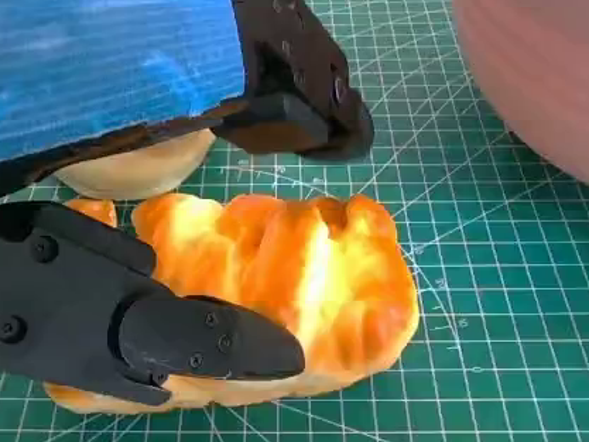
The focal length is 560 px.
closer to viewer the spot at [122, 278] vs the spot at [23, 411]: The spot at [122, 278]
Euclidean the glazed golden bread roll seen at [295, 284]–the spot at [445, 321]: 62 millimetres
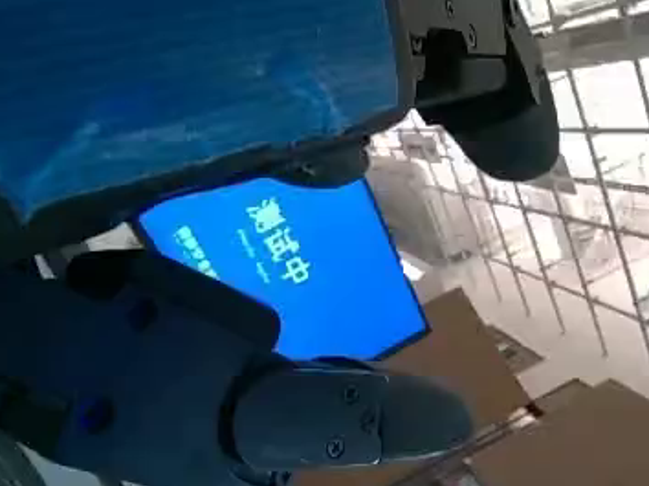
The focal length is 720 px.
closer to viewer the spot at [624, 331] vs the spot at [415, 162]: The spot at [624, 331]
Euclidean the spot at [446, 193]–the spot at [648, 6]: 2352 millimetres
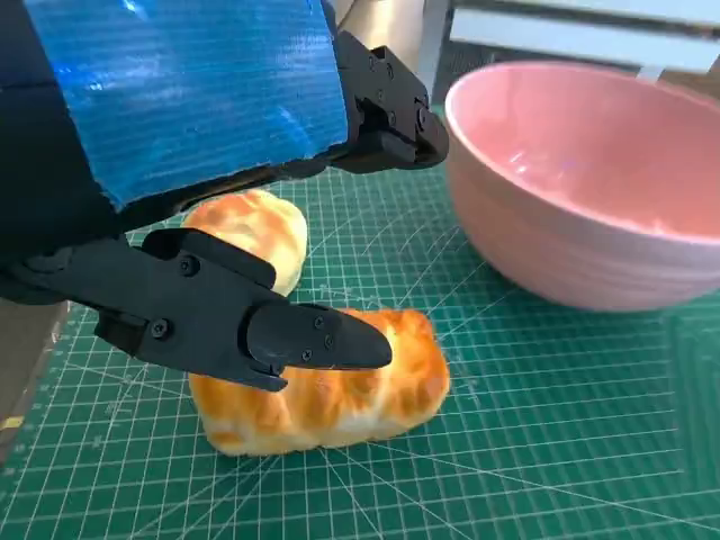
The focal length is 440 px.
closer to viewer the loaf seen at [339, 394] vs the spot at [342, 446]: The loaf seen at [339, 394]
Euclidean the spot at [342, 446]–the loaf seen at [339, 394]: 42 millimetres
